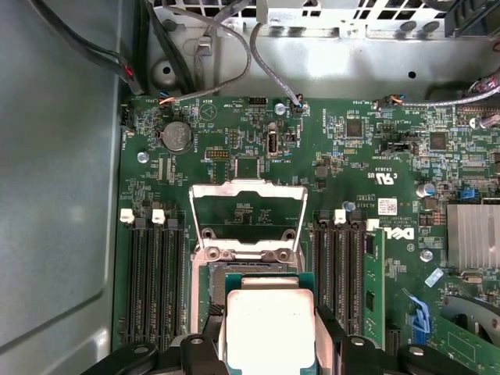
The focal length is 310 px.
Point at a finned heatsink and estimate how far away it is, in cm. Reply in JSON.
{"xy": [473, 235], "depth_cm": 19.8}
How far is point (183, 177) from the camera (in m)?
0.214
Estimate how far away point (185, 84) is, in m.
0.229
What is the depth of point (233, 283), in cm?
15.6
